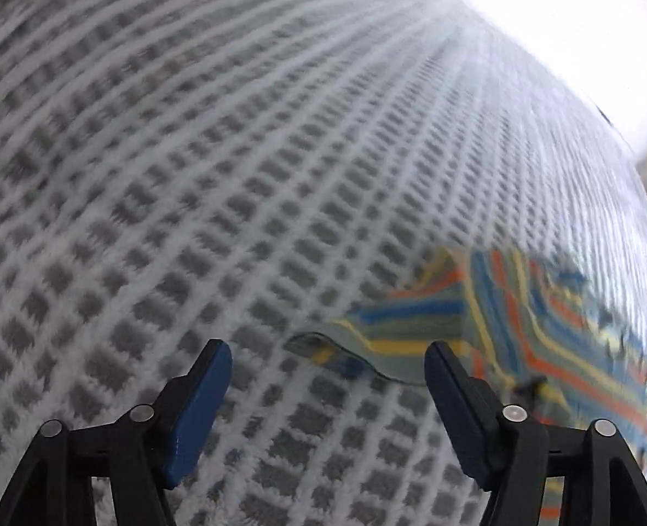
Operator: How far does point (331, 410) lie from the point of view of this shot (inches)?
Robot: 5.5 inches
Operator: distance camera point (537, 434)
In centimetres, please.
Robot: 6.0 centimetres
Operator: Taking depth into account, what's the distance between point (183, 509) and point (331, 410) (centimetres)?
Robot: 7.9 centimetres
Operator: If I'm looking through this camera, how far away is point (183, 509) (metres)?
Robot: 0.096 metres
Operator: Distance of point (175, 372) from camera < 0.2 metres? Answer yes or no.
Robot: yes
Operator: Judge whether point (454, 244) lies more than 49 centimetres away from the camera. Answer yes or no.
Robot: no
